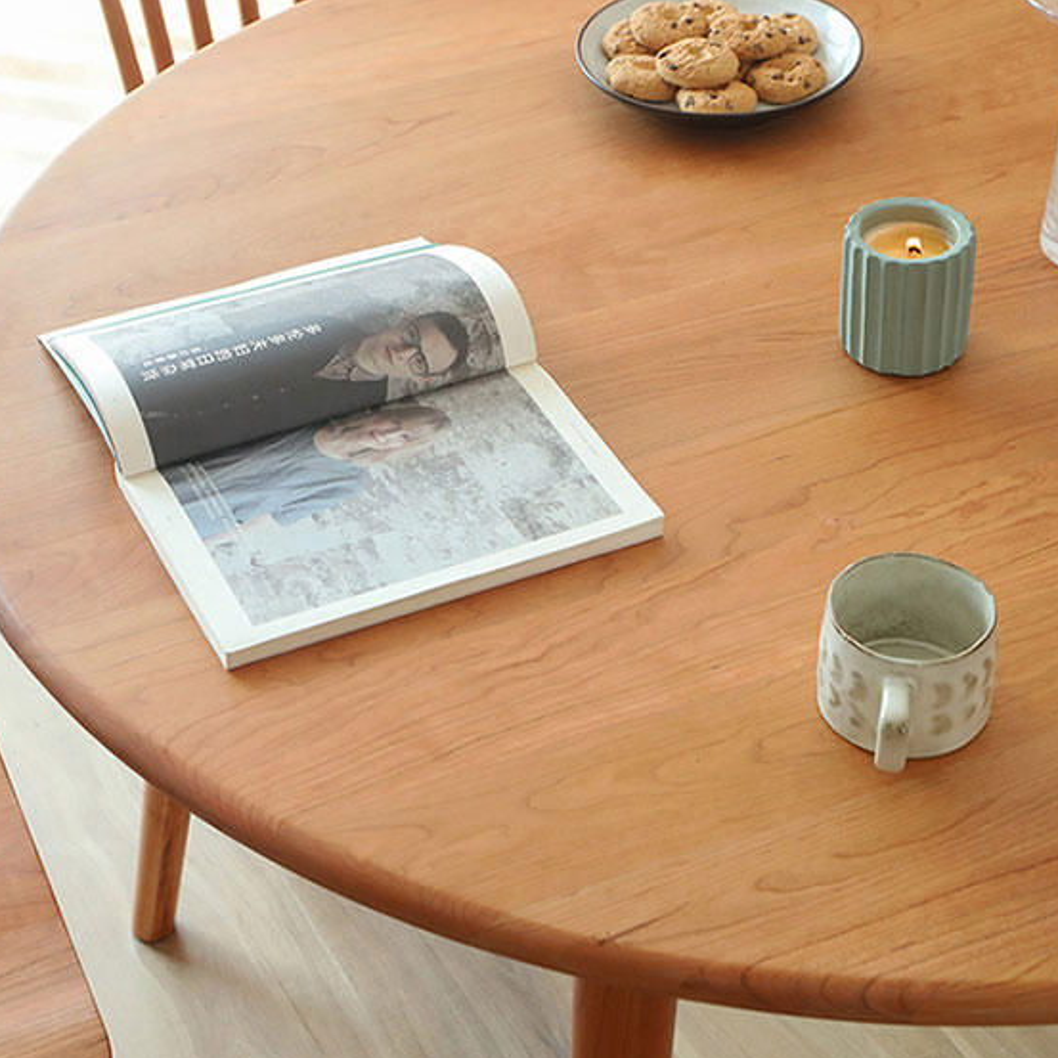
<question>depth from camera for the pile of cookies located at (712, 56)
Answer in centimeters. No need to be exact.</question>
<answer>175cm.</answer>
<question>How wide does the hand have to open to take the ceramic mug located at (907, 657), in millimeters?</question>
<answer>80mm.</answer>
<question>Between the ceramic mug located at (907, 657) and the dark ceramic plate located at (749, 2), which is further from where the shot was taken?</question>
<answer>The dark ceramic plate.</answer>
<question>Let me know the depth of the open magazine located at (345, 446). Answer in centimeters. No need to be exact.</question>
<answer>151cm.</answer>
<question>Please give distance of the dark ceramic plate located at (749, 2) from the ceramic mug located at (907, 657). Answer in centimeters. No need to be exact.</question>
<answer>62cm.</answer>
